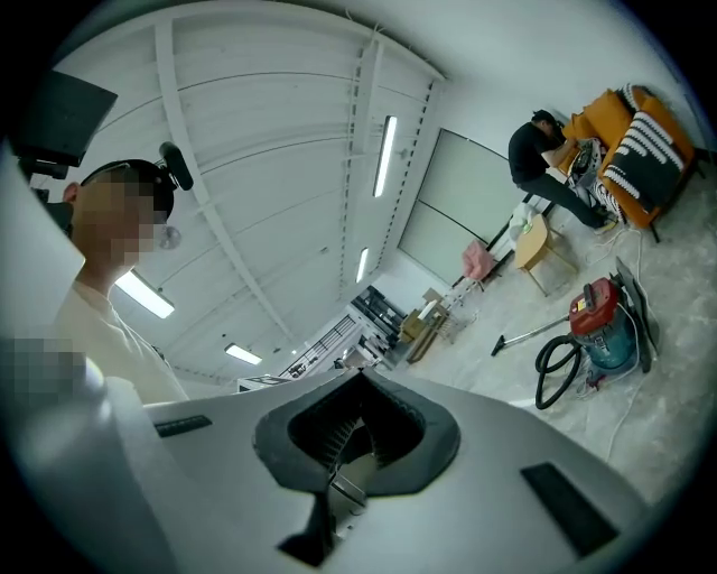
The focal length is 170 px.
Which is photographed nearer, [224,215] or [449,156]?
[224,215]

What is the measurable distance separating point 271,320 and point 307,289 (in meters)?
0.94

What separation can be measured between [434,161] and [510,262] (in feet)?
8.82

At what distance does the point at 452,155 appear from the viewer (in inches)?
107.34

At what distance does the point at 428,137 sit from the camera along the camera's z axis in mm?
2663

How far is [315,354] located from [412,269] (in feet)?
15.59

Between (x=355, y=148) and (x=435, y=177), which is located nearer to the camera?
(x=355, y=148)

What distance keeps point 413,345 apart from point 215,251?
5.15m

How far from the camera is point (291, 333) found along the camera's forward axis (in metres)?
3.94

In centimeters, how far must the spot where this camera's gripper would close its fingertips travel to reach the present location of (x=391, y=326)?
665.2

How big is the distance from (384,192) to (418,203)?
3.868ft

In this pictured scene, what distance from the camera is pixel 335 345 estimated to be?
6299 mm

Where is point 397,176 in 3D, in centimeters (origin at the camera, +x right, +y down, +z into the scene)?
(84.4, -244.0, 325.8)

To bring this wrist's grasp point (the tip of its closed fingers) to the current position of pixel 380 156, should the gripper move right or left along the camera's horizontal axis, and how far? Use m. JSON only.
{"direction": "right", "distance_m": 0.311}

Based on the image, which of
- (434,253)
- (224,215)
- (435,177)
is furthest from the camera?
(434,253)

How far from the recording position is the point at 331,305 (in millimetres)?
4819

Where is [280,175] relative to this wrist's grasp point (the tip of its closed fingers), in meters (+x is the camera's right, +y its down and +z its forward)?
(-0.841, -1.290, 1.454)

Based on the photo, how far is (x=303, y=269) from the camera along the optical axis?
2.95 metres

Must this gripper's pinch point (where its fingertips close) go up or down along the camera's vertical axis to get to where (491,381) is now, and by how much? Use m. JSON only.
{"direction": "down", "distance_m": 0.836}

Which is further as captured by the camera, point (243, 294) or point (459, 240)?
point (459, 240)

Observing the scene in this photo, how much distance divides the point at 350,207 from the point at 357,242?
3.833ft

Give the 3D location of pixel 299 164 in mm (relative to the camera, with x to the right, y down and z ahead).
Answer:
(-670, -1422, 1630)

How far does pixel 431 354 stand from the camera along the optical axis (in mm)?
3591

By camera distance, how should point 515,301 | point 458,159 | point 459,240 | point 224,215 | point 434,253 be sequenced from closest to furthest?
1. point 224,215
2. point 515,301
3. point 458,159
4. point 459,240
5. point 434,253

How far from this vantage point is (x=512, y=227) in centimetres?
230.8

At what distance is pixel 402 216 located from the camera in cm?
435.5

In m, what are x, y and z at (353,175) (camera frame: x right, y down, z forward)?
(-0.073, -1.690, 2.260)
